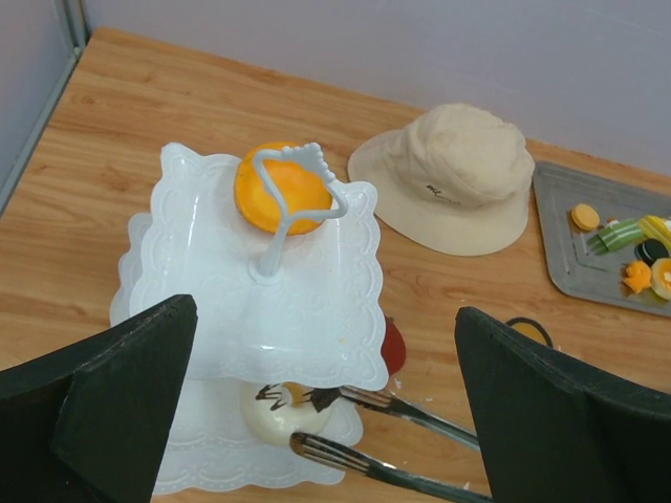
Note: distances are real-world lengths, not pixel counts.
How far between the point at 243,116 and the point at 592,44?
0.522 metres

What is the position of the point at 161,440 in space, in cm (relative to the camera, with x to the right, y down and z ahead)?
(-4.7, 5.1, 12.0)

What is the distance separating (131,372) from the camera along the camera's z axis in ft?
0.329

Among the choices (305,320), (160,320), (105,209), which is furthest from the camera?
(105,209)

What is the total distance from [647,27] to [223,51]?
0.615 metres

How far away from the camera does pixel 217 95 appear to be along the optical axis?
672mm

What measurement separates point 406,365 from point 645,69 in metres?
0.588

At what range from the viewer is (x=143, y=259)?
0.251 meters

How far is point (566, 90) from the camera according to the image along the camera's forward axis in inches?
28.97

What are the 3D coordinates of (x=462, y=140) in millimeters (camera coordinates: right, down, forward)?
(163, -142, 584)

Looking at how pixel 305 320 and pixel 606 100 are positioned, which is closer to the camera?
pixel 305 320

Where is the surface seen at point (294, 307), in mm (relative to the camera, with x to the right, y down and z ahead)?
(-25, 34, 271)

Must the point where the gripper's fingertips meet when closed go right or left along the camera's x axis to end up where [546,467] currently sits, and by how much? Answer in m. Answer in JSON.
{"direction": "right", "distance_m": 0.044}

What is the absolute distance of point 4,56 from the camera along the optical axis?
1.687ft

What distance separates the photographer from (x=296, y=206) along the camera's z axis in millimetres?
278

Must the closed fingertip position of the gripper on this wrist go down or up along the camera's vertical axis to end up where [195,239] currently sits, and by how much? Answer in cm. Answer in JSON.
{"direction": "up", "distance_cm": 2.7}

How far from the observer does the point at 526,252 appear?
27.44 inches

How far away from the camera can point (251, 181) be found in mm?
274

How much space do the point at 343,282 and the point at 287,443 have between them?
114mm

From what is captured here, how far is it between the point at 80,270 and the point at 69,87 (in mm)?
281

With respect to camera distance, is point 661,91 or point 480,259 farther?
point 661,91

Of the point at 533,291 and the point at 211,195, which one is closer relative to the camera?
the point at 211,195

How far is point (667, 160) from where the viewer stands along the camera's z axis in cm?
86.0

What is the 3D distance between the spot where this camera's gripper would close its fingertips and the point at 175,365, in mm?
49

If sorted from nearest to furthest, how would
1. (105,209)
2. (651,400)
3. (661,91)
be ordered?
(651,400), (105,209), (661,91)

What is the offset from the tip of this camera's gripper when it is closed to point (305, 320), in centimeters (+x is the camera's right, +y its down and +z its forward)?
(-1.4, 2.1, 12.1)

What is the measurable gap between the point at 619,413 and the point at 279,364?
20.2cm
